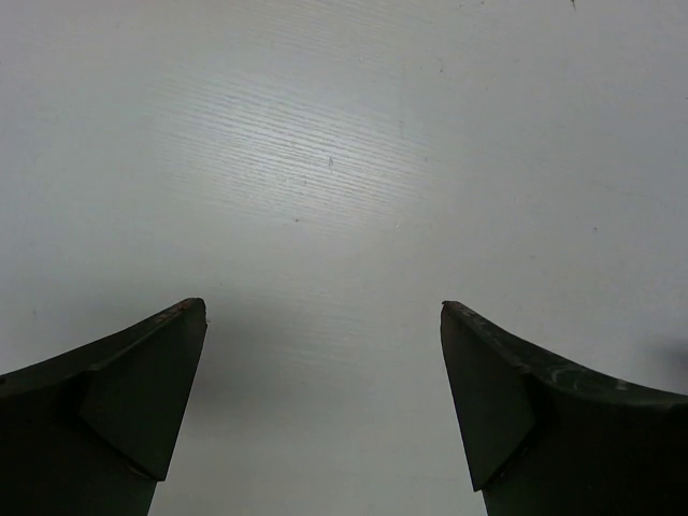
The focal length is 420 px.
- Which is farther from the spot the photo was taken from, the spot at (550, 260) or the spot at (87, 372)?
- The spot at (550, 260).
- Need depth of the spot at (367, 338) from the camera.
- ~34.5 cm.
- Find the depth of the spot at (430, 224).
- ~35.0 cm.
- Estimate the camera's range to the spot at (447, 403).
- ~36.8 cm.
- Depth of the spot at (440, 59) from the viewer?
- ~34.0 cm.
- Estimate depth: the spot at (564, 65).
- ~36.6 cm.
